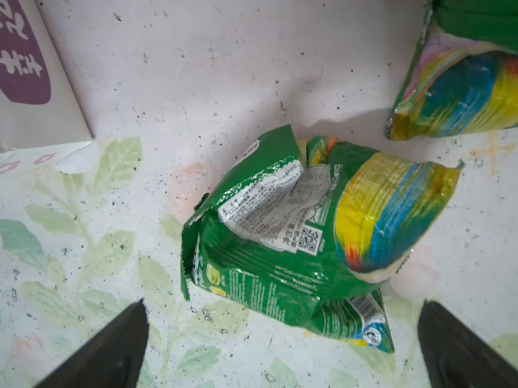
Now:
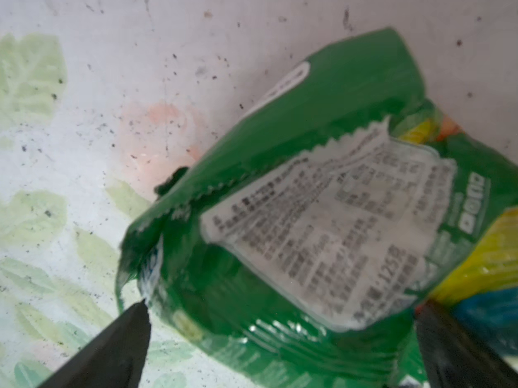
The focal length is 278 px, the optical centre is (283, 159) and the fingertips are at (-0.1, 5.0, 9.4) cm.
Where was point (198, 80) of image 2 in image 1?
[212, 147]
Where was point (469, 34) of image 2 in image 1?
[341, 103]
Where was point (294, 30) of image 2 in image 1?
[257, 115]
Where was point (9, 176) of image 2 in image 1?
[101, 223]
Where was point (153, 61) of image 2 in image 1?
[189, 141]
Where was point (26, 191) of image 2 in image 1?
[110, 233]
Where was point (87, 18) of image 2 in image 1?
[156, 125]
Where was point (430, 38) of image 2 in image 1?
[323, 108]
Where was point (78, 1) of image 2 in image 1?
[152, 118]
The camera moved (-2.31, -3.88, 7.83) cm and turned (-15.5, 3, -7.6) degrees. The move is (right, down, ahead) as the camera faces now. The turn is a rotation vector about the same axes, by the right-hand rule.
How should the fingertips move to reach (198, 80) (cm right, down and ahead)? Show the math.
Match in image 1: (212, 147)
Lens distortion: small, but non-square pixels can throw off triangulation
Depth by eye ≈ 10.4 cm
Right of the camera ≈ -3.2 cm
Down from the camera ≈ -2.8 cm
Offset = (right, down, depth) - fingertips = (-3.2, -2.8, 10.4) - (-0.1, 5.0, 9.4) = (-3.1, -7.8, 1.0) cm
Would closing now pinch that exact spot? no
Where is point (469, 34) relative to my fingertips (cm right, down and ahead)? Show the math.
Match in image 1: (341, 103)
Lens distortion: small
Corrected for the turn = (341, 103) rotated by (15.5, -3, 7.6) degrees = (343, 28)
Parallax in x = 343 - 469 = -126 px
Pixels from centre = 343 - 283 = 60 px
Depth = (focal length * move right - pixels from centre * move ahead) / parallax = (278 * (-2.31) - 60 * 7.83) / (-126) = (-642.18 - 469.8) / (-126) = -1111.98 / (-126) = 8.8 cm
Right of the camera ≈ 5.9 cm
Down from the camera ≈ -3.7 cm
Offset = (right, down, depth) - fingertips = (5.9, -3.7, 8.8) - (-0.1, 5.0, 9.4) = (6.0, -8.7, -0.6) cm
Would closing now pinch that exact spot? no
